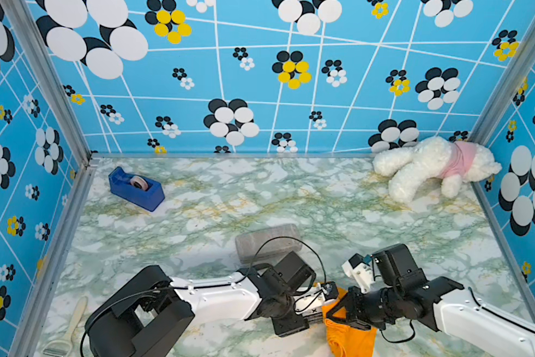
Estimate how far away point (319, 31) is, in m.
0.97
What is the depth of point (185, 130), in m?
1.19
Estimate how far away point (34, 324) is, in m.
0.92
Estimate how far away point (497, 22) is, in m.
0.94
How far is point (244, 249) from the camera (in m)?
0.98
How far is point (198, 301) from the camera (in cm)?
52.8
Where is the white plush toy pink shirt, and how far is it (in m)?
(453, 162), 1.076 m
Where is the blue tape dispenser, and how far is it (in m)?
(146, 194), 1.064 m
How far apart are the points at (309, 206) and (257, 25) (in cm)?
48.4
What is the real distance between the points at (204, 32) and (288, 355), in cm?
76.7
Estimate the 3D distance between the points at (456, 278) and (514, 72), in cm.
53.7
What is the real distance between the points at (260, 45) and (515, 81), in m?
0.65
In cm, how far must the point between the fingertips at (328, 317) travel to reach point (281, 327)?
10.6
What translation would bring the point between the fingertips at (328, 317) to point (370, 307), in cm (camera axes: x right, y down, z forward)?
6.2, -4.8, -9.0
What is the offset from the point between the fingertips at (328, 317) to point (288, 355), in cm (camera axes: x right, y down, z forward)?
-8.2, 8.5, 1.7
